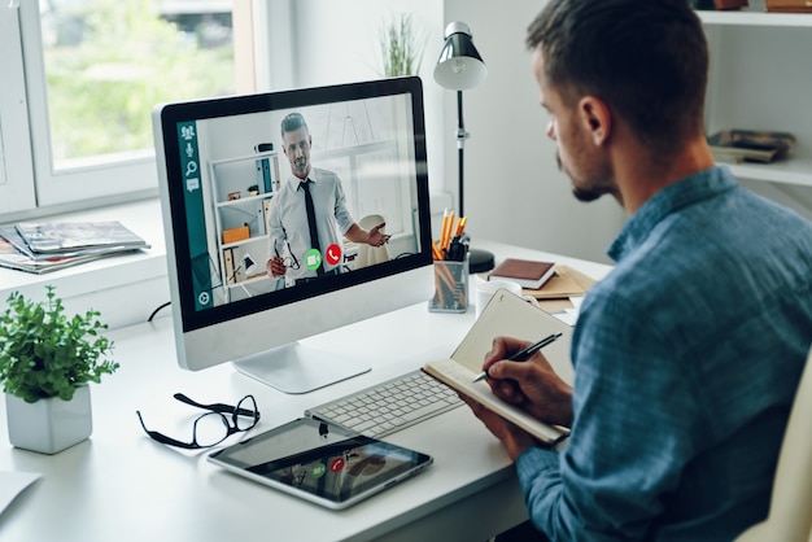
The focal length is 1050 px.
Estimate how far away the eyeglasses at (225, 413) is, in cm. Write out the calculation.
Endpoints: (136, 415), (260, 418)
Real size ≈ 18.0 cm
Size in pixels = sqrt((260 - 136)^2 + (418 - 415)^2) = 124 px
Distance from the camera = focal length * real size / size in pixels = 1050 * 18.0 / 124 = 152.4 cm
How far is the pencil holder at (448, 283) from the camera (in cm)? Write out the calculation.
Endpoints: (449, 261), (449, 313)
Real size ≈ 10.0 cm
Size in pixels = 313 - 261 = 52 px
Distance from the camera = focal length * real size / size in pixels = 1050 * 10.0 / 52 = 201.9 cm
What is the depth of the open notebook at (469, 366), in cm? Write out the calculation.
Endpoints: (428, 362), (560, 441)
Real size ≈ 24.0 cm
Size in pixels = sqrt((560 - 428)^2 + (441 - 362)^2) = 154 px
Distance from the camera = focal length * real size / size in pixels = 1050 * 24.0 / 154 = 163.6 cm
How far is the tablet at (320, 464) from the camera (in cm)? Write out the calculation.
Endpoints: (207, 458), (432, 461)
Real size ≈ 29.5 cm
Size in pixels = sqrt((432 - 207)^2 + (461 - 458)^2) = 225 px
Distance from the camera = focal length * real size / size in pixels = 1050 * 29.5 / 225 = 137.7 cm
